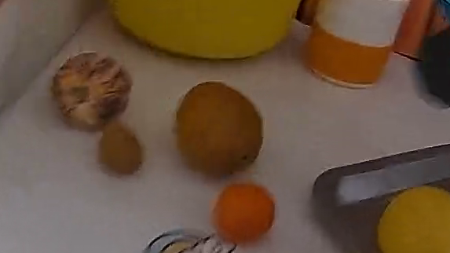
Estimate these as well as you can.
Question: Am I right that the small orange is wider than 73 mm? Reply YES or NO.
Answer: NO.

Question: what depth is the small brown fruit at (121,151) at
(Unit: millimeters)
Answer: 346 mm.

